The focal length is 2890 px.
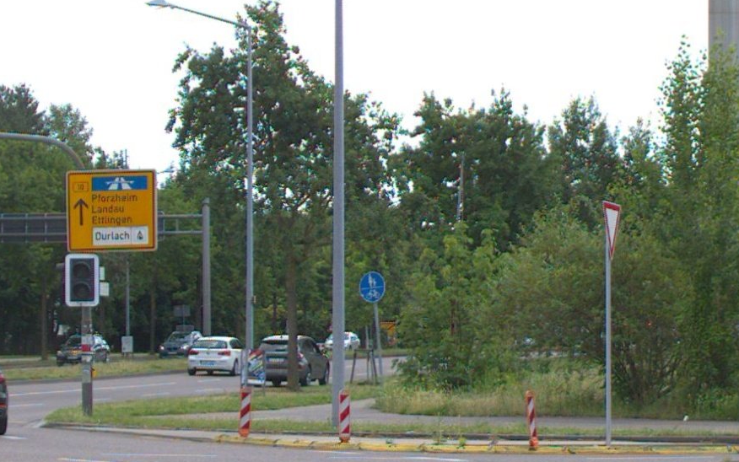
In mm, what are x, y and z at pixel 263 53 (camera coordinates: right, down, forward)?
(-2852, -4748, 78179)

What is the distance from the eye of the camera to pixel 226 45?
254 ft

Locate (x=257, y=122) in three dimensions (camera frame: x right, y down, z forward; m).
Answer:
(-3.02, -2.90, 78.02)

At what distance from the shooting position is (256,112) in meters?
78.4

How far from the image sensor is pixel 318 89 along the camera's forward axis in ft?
254

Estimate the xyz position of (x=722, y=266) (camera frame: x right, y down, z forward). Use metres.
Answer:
(5.99, 0.60, 48.96)

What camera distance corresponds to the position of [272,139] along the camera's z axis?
74190 mm

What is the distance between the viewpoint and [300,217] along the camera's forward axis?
260 ft

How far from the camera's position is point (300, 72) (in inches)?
3086

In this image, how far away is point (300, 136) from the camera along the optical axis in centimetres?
7854

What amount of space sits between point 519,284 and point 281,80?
25794mm

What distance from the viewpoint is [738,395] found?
4903 cm

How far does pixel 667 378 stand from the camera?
51.8m
